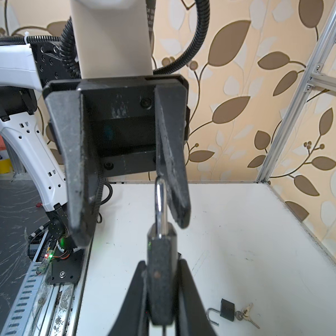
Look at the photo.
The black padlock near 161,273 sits 3 centimeters from the gripper's fingertips.
